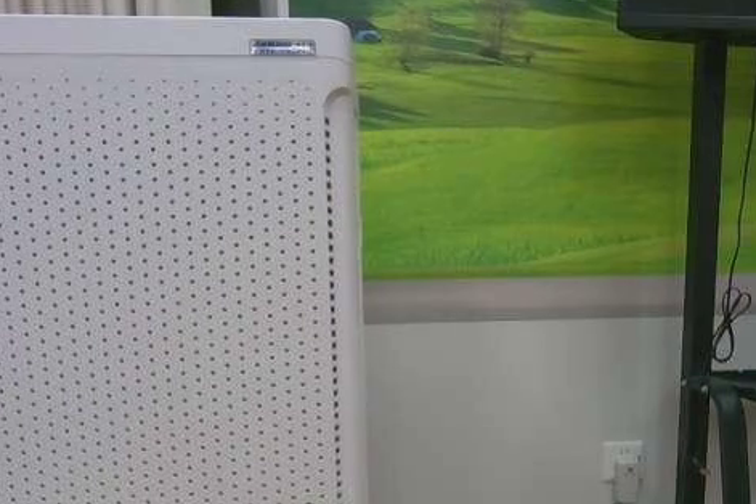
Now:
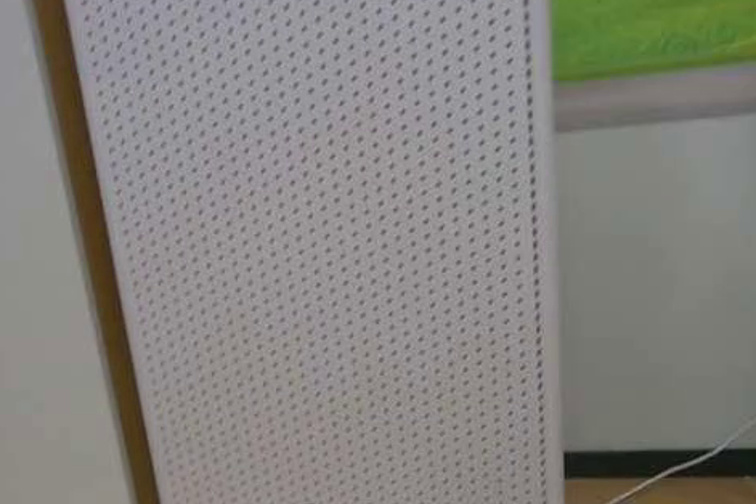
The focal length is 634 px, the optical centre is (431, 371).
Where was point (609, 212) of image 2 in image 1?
[430, 396]
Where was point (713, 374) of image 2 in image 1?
out of view
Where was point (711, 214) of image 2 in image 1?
[521, 402]
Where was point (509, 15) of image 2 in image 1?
[315, 295]
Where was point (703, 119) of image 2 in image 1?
[513, 321]
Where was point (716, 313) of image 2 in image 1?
[526, 490]
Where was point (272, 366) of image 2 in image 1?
out of view
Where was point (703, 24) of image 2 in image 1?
[512, 242]
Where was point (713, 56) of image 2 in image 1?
[520, 269]
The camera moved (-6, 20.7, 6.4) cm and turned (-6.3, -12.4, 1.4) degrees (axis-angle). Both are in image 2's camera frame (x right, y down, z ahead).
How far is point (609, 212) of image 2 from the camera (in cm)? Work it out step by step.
Match in image 1: (430, 396)
Lens distortion: small
Corrected for the turn = (430, 396) rotated by (6.3, 12.4, -1.4) degrees = (569, 324)
Disparity in y = 324 − 212 = 112 px
Pixels from centre = 324 − 371 = -47 px
Depth = (focal length × move down − pixels from centre × move ahead) ÷ disparity = (634 × 20.7 − (-47) × 6.4) ÷ 112 = (13123.8 − (-300.8)) ÷ 112 = 13424.6 ÷ 112 = 119.9 cm
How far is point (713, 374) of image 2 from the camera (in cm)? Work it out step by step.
Match in image 1: out of view, so can't triangulate
Estimated depth ≈ 123.3 cm
